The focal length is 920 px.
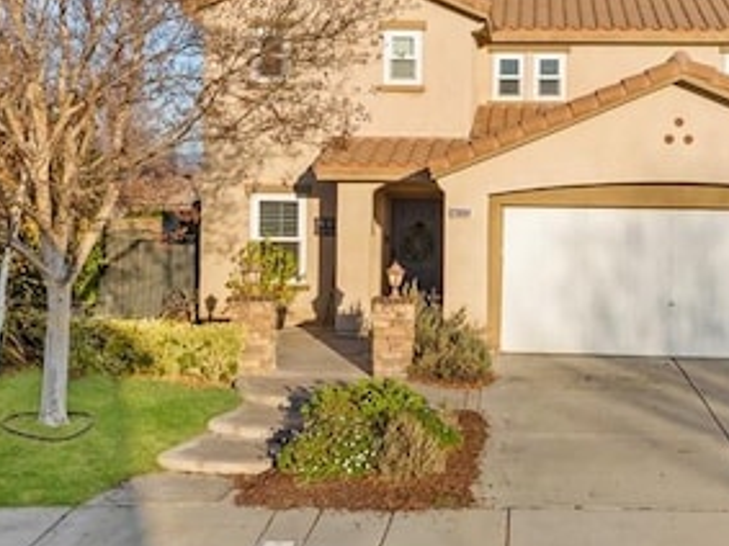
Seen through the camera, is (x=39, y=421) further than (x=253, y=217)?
No

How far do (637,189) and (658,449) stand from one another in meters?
5.25

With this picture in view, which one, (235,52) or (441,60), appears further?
(441,60)

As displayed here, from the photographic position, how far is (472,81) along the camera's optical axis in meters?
16.3

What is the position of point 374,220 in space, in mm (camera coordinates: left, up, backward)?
(-198, 892, -15410)

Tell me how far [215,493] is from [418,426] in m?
1.88

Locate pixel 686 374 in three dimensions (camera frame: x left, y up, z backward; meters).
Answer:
(-4.37, -1.39, -12.17)

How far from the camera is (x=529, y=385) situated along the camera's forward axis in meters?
11.8

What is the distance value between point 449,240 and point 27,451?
6.39m

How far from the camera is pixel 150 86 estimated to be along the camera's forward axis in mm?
9437

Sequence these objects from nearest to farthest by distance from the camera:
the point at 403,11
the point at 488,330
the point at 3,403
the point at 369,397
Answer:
the point at 369,397 < the point at 3,403 < the point at 488,330 < the point at 403,11

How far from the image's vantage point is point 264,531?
292 inches

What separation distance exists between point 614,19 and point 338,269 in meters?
7.57

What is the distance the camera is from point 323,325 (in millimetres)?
15993

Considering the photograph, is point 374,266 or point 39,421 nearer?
point 39,421

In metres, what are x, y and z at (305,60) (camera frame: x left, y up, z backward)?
(0.61, 2.25, -9.73)

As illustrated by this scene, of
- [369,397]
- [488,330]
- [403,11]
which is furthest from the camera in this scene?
[403,11]

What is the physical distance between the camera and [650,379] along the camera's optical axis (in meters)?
11.9

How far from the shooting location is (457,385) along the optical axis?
38.6ft

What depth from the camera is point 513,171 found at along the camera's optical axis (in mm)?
13325

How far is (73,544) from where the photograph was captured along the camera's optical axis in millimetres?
7318

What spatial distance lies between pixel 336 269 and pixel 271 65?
630cm

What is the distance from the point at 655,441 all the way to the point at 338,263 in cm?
734
